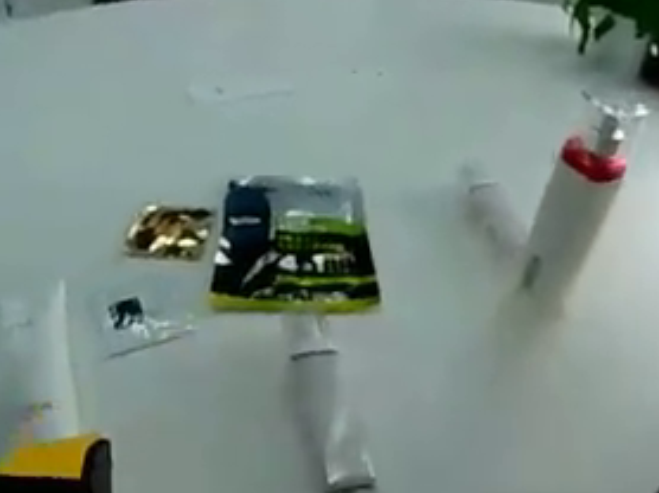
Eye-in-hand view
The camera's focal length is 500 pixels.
[request] How far is point (330, 456) away from point (605, 290) (cm)?
[reply] About 27.3 cm.
[request] How far is point (503, 162) away from point (610, 242) (cm)?
[reply] About 15.1 cm.
[request] How far is point (342, 333) away from point (375, 148) (cm)?
[reply] About 25.1 cm.
[request] From this vantage point, how far off is point (605, 290) (cm)?
[reply] About 36.8 cm.
[request] Depth to point (375, 148), please. (in cm)
[reply] About 51.5 cm.
[request] Please tell me the depth of point (610, 242) as seen from the camera. (in cm)
[reply] About 42.1 cm.
[request] Give me the range from the camera to point (342, 333). (in cm)
[reply] About 32.5 cm.
